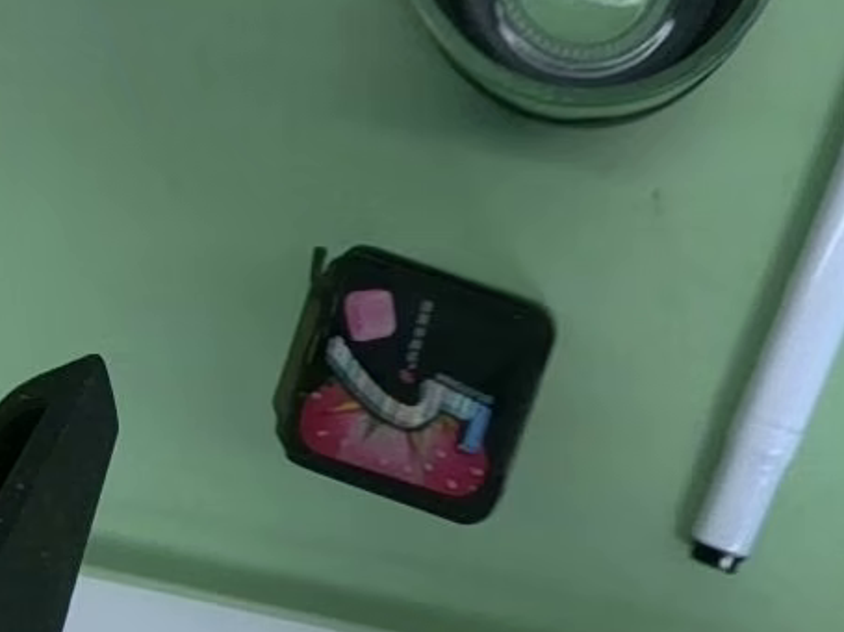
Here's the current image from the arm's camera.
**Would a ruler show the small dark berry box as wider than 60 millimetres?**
no

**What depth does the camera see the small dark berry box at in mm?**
212 millimetres

